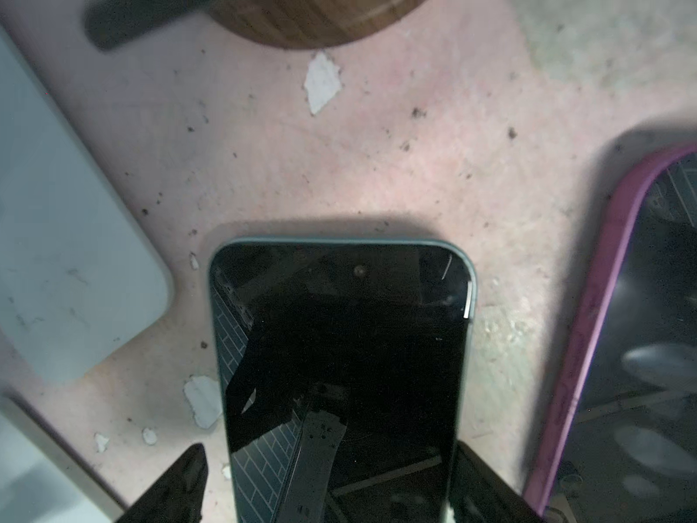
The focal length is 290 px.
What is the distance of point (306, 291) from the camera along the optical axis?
0.262 ft

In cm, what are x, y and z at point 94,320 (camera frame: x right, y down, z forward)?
(-7.9, 1.7, 8.4)

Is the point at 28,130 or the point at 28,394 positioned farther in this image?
the point at 28,394

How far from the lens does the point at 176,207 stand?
81mm

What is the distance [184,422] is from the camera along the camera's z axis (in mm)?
95

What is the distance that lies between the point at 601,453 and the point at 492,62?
0.315ft

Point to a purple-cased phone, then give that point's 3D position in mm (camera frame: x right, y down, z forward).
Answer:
[663,339], at (73, 17, 73)

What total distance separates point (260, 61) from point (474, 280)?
0.073m

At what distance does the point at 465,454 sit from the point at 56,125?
0.470 feet

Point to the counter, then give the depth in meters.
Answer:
(369, 158), 0.075 meters

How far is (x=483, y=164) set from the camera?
7.4cm

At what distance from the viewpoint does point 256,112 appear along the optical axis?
0.075m

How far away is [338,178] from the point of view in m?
0.077

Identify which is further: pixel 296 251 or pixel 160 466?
pixel 160 466

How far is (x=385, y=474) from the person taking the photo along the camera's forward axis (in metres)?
0.088

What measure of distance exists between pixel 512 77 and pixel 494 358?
2.57 inches

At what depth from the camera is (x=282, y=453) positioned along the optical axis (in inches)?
3.51

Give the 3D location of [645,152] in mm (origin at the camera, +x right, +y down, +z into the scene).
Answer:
(66, -22, 73)
